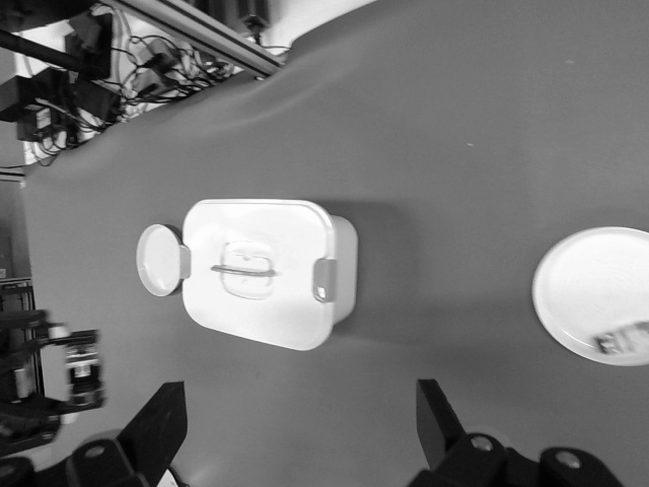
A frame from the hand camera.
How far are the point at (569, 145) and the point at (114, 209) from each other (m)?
1.122 m
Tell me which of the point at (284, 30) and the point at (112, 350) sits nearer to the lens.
the point at (284, 30)
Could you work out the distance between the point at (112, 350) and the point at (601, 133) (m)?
1.290 m
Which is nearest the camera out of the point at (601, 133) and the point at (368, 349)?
the point at (601, 133)
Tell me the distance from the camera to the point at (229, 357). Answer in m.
0.913 m
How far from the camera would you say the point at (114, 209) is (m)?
1.130 m
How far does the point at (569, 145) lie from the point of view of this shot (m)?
0.552 m
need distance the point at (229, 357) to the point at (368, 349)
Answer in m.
0.363 m
